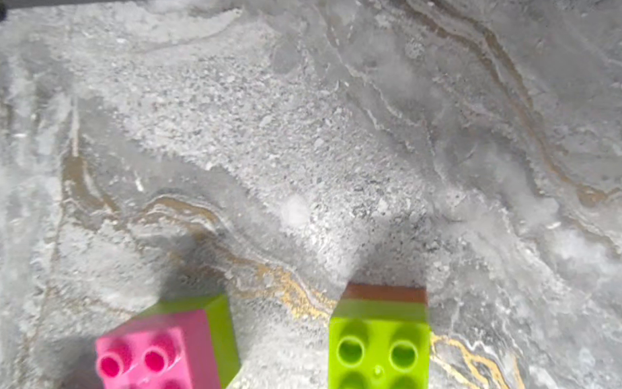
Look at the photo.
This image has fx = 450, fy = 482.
the lime-on-orange brick at pixel column 379, row 367 depth estimate - 13.8 cm
point column 518, row 295 observed depth - 16.2 cm
point column 286, row 178 depth estimate - 18.0 cm
